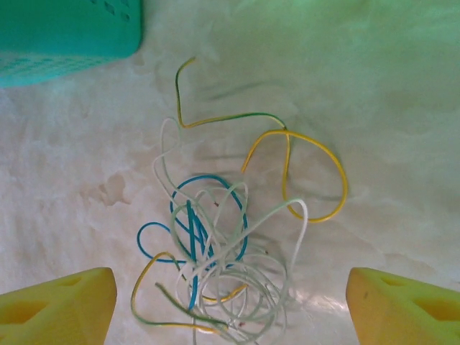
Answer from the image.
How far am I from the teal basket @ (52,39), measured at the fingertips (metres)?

~0.154 metres

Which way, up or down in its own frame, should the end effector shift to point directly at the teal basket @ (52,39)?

up

